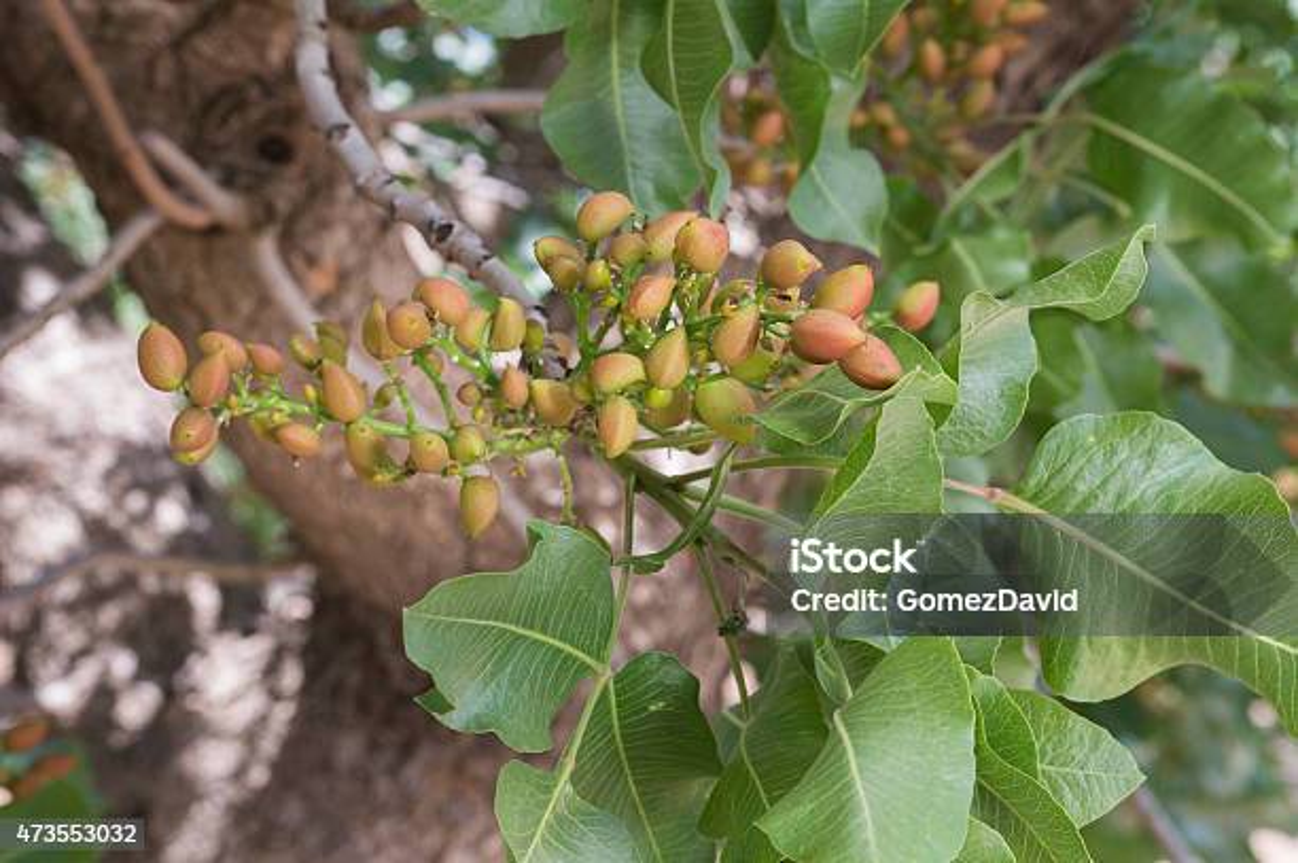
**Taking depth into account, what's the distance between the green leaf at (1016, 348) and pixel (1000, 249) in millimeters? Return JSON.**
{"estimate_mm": 250}

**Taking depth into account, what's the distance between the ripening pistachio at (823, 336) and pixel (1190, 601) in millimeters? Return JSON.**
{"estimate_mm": 126}

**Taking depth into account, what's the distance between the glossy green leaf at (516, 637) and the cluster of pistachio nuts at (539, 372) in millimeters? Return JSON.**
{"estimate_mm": 79}

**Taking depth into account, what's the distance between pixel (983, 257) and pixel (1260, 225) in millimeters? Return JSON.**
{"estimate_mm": 120}

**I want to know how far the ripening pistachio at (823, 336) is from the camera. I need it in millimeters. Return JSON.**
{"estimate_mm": 481}

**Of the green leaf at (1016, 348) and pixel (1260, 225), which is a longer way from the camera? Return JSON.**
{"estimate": "pixel (1260, 225)"}

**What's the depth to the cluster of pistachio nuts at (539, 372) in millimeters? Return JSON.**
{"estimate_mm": 531}

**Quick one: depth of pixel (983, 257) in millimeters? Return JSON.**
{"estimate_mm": 751}

